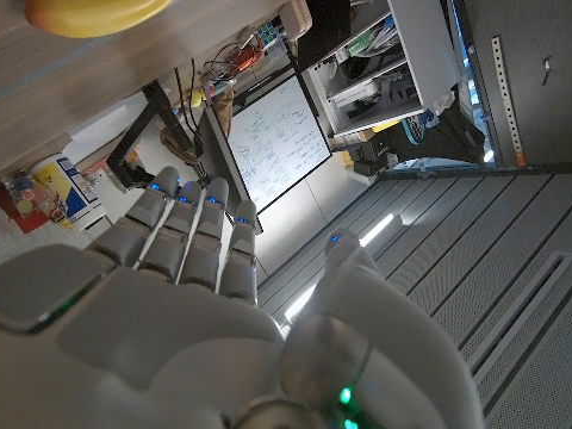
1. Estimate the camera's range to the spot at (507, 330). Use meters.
1.423 meters.
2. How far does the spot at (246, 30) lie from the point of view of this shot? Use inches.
32.7 inches.
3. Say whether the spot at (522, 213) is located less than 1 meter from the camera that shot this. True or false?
False.
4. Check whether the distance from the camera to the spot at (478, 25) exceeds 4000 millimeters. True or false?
False.
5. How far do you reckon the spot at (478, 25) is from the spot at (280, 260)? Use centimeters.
225.1 centimeters.
